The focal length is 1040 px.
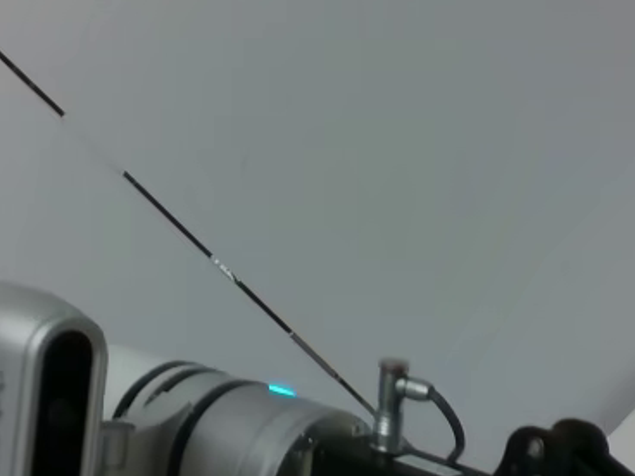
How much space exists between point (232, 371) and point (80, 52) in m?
0.237

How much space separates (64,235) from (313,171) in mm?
171

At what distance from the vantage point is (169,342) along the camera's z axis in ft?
2.339

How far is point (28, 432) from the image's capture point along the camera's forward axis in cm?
30.9

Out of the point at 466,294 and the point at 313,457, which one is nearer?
the point at 313,457

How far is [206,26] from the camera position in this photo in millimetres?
690

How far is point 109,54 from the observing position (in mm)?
684

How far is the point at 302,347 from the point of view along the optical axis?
73.0 cm

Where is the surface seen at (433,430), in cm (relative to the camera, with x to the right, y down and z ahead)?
(8.3, 13.8, 74.7)

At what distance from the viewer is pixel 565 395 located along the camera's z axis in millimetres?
756

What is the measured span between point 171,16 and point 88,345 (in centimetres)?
41.1

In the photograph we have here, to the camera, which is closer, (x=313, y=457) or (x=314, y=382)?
(x=313, y=457)

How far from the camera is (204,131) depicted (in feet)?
2.290

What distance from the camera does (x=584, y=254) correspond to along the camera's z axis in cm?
74.6

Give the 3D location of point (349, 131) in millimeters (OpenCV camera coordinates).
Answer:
(22, -73, 712)

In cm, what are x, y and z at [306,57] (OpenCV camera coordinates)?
(-0.8, -12.1, 70.1)

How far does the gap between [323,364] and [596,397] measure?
0.202 m

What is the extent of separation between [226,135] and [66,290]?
149mm

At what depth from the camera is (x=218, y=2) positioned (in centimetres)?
68.9

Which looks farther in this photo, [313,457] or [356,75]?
[356,75]

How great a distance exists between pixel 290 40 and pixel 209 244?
0.148 m
